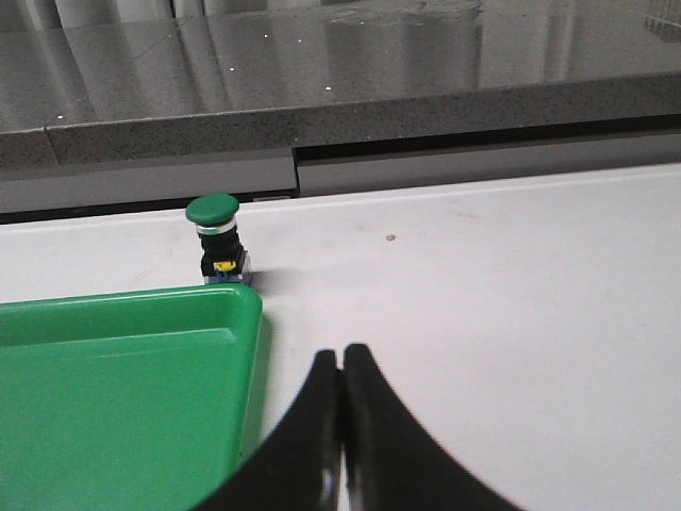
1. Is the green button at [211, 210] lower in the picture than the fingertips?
no
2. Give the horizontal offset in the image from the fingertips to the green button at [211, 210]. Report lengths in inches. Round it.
4 in to the left
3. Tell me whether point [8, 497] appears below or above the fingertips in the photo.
below
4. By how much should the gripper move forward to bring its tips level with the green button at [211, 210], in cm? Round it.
26 cm
